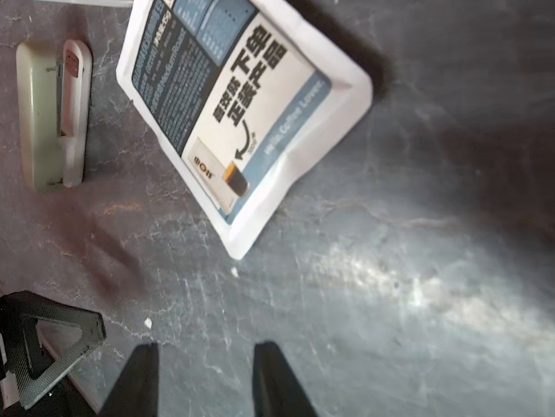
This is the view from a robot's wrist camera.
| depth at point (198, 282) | 21.2 cm |
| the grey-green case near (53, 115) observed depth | 22.6 cm |
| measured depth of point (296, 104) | 13.7 cm |
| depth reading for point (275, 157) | 14.9 cm |
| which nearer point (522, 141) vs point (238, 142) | point (522, 141) |
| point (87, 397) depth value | 36.5 cm |
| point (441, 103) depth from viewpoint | 12.0 cm |
